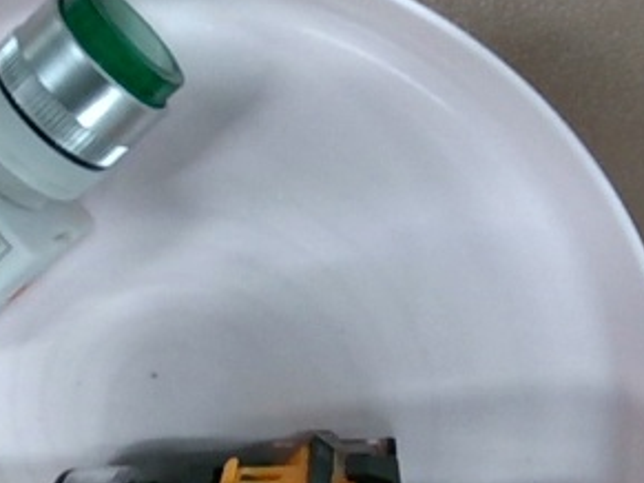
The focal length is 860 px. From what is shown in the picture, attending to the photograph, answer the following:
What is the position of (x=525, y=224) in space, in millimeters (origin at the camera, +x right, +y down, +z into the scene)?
(36, -3, 153)

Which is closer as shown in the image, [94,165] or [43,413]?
[94,165]

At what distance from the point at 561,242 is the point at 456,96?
0.032 metres

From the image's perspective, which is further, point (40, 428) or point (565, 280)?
point (40, 428)

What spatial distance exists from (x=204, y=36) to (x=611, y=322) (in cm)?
8.7

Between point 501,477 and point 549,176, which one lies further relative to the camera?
point 501,477

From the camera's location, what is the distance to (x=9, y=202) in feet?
0.460

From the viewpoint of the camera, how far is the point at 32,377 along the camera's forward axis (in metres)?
0.172

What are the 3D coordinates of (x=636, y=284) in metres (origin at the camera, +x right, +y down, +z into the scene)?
(0.053, 0.007, 0.147)

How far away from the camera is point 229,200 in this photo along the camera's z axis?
16.0 centimetres

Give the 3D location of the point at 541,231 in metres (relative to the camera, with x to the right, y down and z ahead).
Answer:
(0.038, -0.002, 0.152)

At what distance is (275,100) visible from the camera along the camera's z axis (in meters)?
0.153

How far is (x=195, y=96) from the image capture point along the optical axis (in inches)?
6.08

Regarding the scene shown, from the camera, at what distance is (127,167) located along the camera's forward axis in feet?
0.530

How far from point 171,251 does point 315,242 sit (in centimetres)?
2.8

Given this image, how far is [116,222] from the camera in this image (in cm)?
16.4

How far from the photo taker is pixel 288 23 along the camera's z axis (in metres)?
0.147

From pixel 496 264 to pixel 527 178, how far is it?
0.018 m

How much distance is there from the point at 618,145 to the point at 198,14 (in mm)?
78

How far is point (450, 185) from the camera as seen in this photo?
154mm
